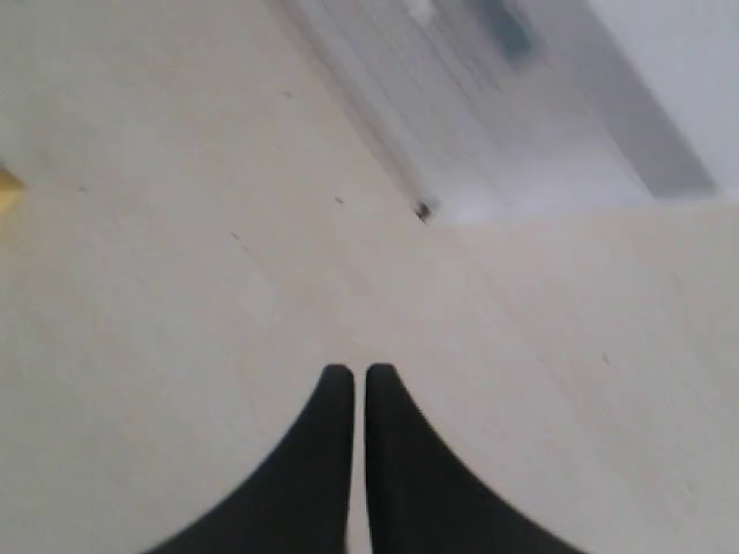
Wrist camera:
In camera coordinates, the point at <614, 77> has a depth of 10 centimeters.
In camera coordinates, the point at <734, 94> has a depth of 10 centimeters.
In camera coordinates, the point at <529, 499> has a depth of 34 centimeters.
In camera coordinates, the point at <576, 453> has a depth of 35 centimeters.
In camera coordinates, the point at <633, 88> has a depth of 10 centimeters.
